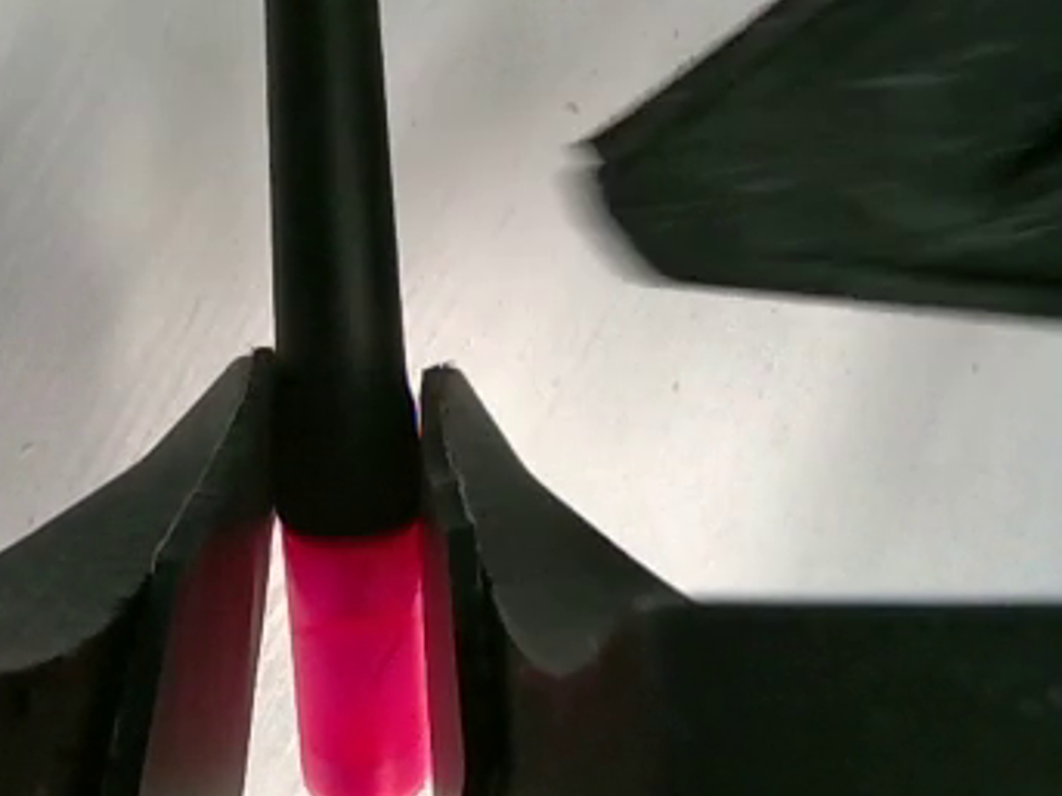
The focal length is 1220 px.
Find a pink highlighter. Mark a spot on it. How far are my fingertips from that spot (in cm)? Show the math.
Where the fingertips would meet: at (349, 392), depth ~ 14.9 cm
Pink highlighter: at (348, 438), depth ~ 12.7 cm
Forward = object depth - fingertip depth = 12.7 - 14.9 = -2.2 cm
Right of the fingertips ~ 0.1 cm
Down from the fingertips ~ 0.2 cm
Straight-line distance = sqrt(forward**2 + right**2 + down**2) = sqrt((-2.2)**2 + 0.1**2 + 0.2**2) = 2.2 cm
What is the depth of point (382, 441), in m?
0.128
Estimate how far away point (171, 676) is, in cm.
7.1
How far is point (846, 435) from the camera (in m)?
0.314
